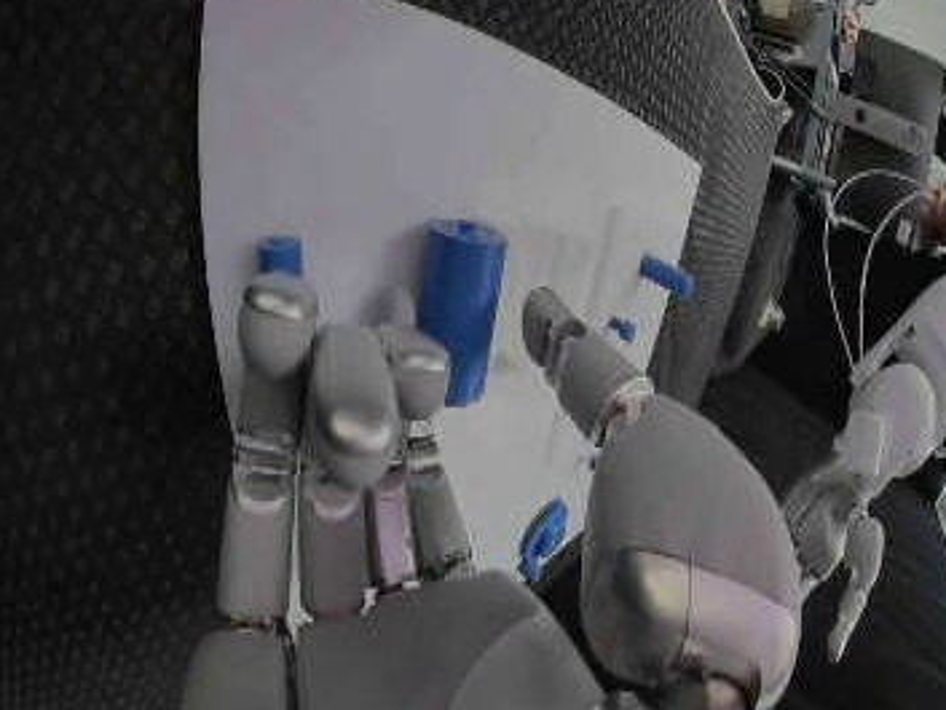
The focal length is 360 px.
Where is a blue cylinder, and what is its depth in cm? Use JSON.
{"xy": [462, 261], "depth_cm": 12.9}
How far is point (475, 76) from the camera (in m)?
0.13
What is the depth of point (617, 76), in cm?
18.6
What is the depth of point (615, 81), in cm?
18.6
